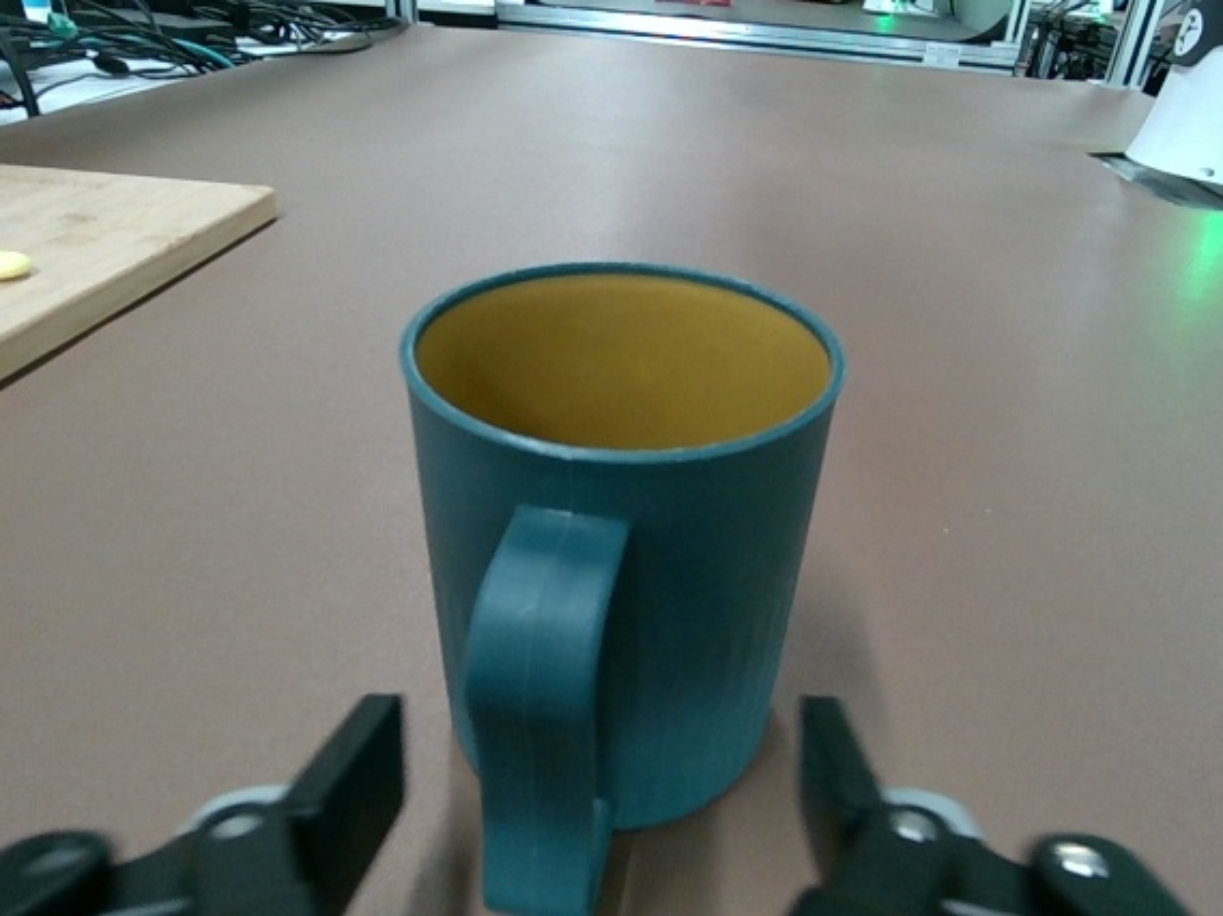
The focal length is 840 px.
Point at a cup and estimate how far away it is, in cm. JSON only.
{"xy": [622, 420], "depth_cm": 19.9}
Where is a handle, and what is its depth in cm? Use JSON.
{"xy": [536, 626], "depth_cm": 11.5}
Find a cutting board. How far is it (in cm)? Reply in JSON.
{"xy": [106, 239], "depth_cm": 39.6}
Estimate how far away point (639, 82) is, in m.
1.018
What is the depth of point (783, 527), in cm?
14.3
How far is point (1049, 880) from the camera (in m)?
0.097
